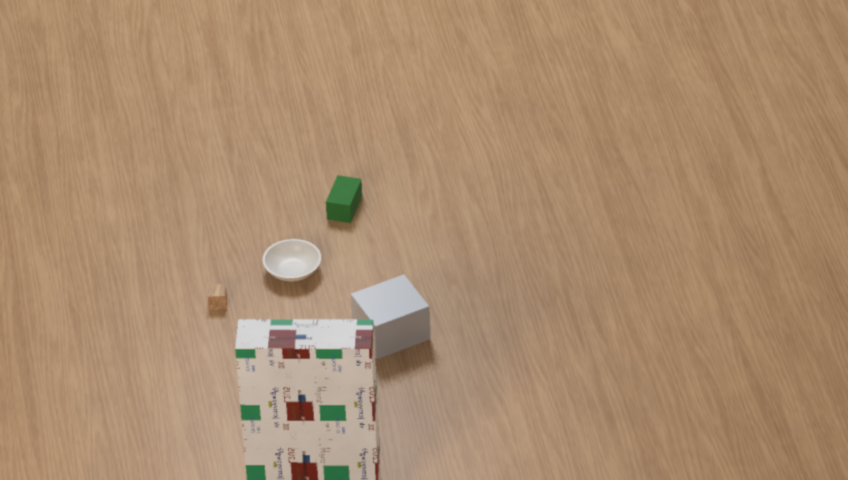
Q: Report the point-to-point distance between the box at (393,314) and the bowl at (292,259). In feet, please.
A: 0.8
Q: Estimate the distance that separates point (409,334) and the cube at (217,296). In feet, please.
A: 1.0
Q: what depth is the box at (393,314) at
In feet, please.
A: 15.0
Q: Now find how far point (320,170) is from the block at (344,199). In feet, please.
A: 0.4
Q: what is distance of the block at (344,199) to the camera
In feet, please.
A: 15.8
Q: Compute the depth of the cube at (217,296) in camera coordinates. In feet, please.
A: 15.3
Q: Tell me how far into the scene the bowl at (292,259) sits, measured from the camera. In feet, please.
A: 15.6
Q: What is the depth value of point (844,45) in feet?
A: 16.8
